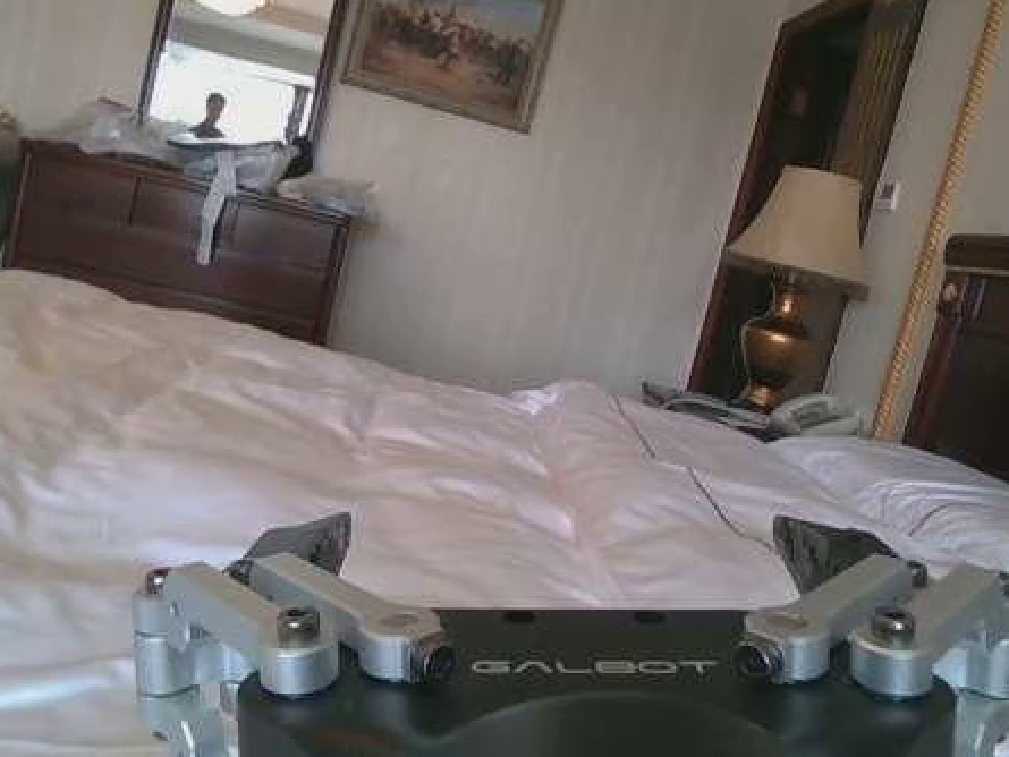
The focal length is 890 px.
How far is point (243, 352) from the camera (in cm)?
160.4
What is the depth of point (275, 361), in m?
1.61
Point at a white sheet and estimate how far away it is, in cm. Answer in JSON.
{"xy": [23, 440], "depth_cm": 86.8}
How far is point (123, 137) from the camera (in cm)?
319.9
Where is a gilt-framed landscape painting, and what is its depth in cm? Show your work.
Location: (452, 32)
Opposite edges: (360, 8), (545, 60)
Size in the image = √((545 − 360)² + (60 − 8)²) = 192 px
True size ≈ 79.6 cm
Depth = focal length × true size ÷ size in the image = 890 × 79.6 ÷ 192 = 369.0 cm
